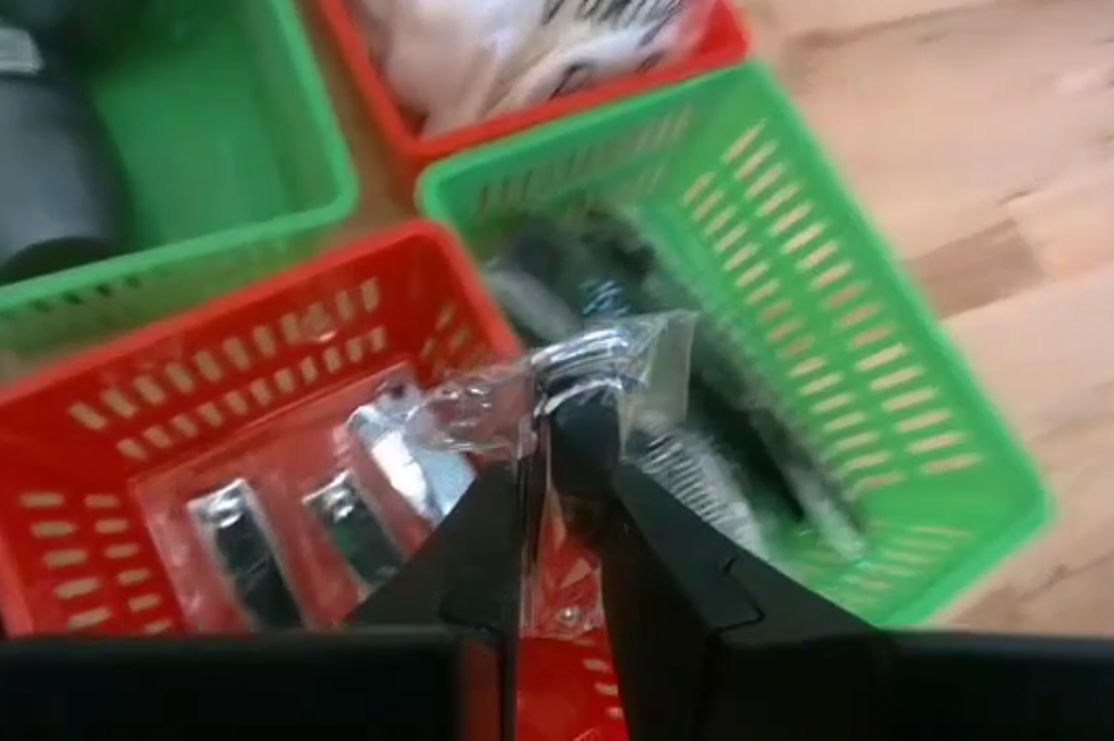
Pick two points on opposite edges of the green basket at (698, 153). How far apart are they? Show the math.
True size ≈ 15.8 cm
Edges: (573, 118), (1010, 552)
Size in pixels = sqrt((1010 - 573)^2 + (552 - 118)^2) = 616 px
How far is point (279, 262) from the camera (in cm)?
17.0
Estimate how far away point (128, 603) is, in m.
0.162
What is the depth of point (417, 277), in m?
0.172
